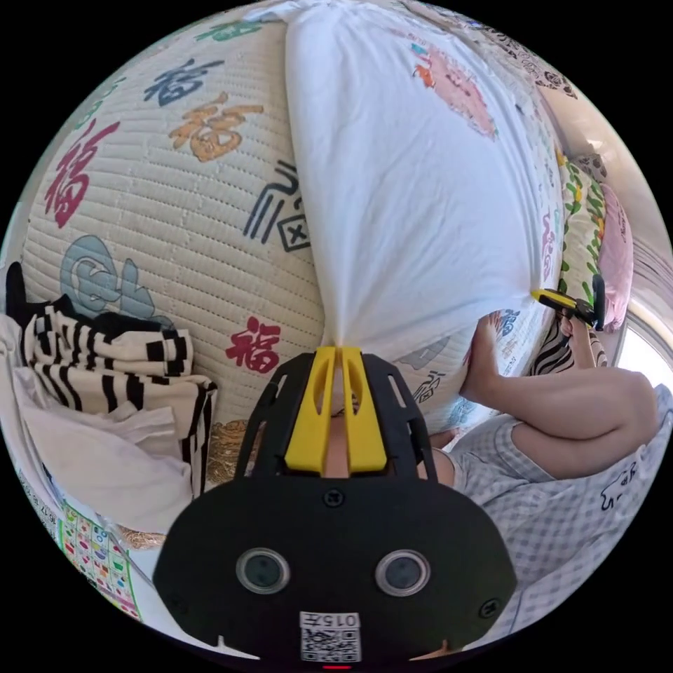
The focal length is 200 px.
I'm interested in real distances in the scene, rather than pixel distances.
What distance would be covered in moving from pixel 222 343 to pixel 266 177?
13.8 cm

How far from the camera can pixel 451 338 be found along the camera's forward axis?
0.902 feet

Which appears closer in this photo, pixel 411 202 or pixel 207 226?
pixel 207 226

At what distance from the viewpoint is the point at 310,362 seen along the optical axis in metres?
0.106

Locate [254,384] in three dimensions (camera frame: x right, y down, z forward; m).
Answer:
(-0.084, 0.041, 0.178)

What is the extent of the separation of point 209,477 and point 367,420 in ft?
0.968

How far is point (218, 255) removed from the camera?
0.121 m

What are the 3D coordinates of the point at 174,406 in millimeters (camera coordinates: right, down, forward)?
(-129, 50, 116)

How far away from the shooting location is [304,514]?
0.041 meters

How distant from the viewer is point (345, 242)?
0.150 m

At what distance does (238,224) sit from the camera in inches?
4.58

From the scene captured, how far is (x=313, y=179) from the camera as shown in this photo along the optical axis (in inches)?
4.58

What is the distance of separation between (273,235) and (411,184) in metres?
0.137

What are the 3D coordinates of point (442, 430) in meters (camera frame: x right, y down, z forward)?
(0.282, 0.242, 0.468)

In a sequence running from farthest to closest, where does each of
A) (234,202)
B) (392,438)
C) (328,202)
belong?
(328,202), (234,202), (392,438)

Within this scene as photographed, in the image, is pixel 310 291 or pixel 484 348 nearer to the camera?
pixel 310 291

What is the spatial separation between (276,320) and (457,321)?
24.0 cm

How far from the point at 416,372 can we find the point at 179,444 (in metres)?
0.299

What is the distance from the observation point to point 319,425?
7.4 centimetres

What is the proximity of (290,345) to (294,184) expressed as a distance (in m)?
0.135

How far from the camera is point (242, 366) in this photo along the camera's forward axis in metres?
0.167

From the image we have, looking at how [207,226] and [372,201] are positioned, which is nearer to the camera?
[207,226]

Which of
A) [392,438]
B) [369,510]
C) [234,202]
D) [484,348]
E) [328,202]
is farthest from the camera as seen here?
[484,348]
